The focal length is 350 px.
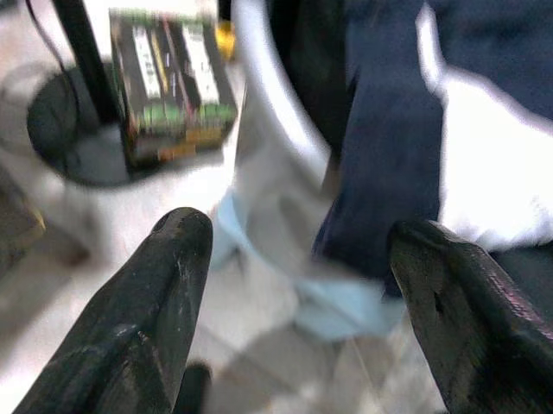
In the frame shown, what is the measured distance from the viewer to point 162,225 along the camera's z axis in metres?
0.09

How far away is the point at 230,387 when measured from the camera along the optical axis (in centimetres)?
65.1

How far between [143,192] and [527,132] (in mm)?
678

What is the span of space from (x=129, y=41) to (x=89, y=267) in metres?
0.41

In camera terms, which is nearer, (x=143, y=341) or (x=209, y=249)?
(x=143, y=341)

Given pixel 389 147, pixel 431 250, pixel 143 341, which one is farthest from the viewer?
pixel 389 147

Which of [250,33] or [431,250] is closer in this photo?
[431,250]

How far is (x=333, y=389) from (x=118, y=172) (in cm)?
60.0

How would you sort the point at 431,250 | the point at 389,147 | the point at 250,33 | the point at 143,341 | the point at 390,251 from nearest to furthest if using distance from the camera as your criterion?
the point at 143,341 → the point at 431,250 → the point at 390,251 → the point at 389,147 → the point at 250,33

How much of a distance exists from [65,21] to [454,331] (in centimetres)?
59.9

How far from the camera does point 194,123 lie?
2.050 ft

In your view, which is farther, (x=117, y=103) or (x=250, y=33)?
(x=117, y=103)

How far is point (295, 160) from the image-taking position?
0.15m

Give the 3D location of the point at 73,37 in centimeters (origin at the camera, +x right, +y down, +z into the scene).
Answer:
(-30.0, -24.6, 50.4)

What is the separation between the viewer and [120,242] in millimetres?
671

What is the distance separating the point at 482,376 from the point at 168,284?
0.191 feet

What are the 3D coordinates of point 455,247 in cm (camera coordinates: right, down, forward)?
(3.7, 0.9, 7.4)

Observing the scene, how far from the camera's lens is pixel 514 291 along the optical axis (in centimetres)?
6.3

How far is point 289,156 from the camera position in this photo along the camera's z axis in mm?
156

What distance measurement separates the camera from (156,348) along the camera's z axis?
6.0 cm

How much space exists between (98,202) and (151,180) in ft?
0.35

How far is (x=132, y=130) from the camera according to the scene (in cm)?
59.0

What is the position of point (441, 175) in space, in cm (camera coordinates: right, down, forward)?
(5.7, -1.1, 12.4)
